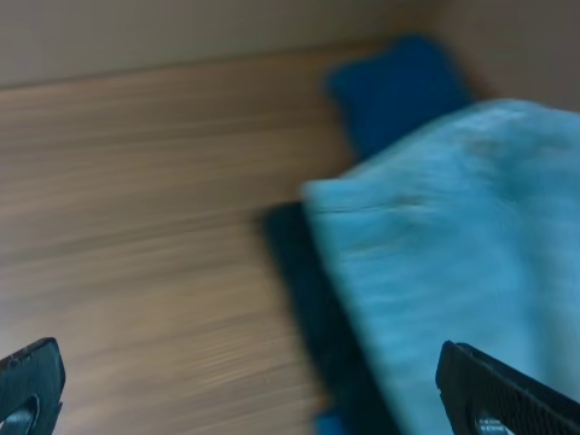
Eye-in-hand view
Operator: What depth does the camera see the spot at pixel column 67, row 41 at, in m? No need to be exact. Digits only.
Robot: 0.41
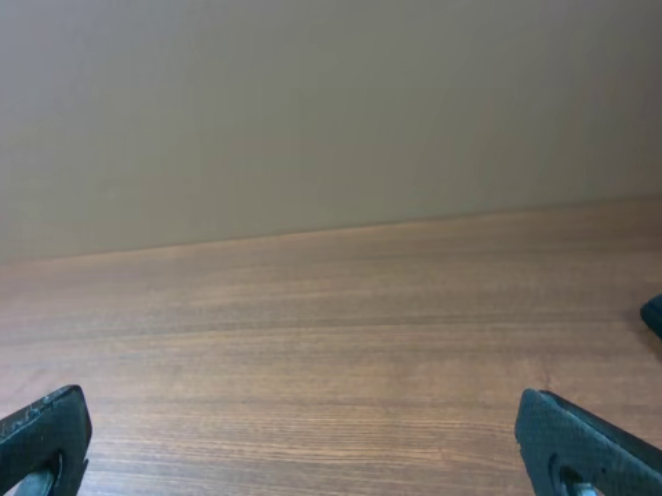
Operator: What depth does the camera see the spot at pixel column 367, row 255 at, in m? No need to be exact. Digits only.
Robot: 0.56
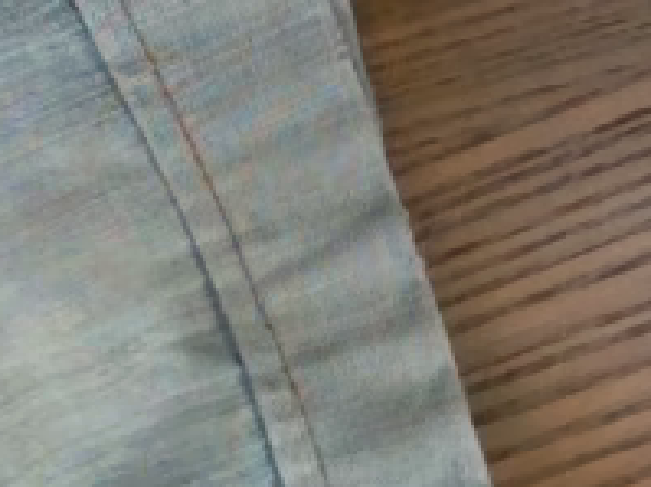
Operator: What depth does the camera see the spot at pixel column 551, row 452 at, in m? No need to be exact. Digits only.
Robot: 0.21
